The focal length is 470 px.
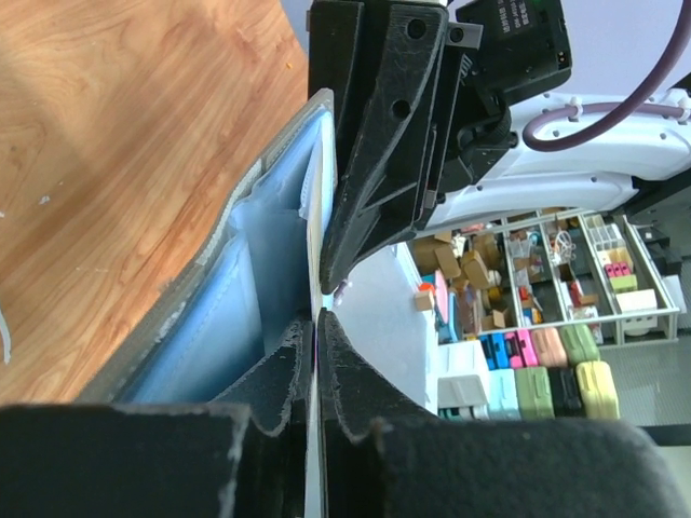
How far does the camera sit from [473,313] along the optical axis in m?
4.387

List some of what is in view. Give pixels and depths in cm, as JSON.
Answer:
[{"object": "holder", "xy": [232, 281], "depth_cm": 10.7}]

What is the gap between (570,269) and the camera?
462.4 centimetres

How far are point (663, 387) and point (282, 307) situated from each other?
4898 mm

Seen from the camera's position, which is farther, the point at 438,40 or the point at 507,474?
the point at 438,40

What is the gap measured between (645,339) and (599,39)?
14.619 ft

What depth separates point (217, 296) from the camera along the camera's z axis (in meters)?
0.101

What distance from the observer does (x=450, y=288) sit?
14.421 ft

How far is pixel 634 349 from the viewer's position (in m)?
4.281

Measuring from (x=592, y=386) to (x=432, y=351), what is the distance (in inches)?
137.75

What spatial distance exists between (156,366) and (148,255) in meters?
0.239

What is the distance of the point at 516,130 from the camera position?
0.363m

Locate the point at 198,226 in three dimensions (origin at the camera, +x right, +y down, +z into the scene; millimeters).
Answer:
(-115, -25, 356)

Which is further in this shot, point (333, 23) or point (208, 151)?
point (208, 151)

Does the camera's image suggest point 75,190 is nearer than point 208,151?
Yes

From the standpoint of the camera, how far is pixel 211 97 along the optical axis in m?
0.409

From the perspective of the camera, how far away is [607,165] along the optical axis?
40.9 centimetres

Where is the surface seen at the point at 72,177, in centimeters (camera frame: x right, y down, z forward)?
(-15.7, -4.7, 25.9)
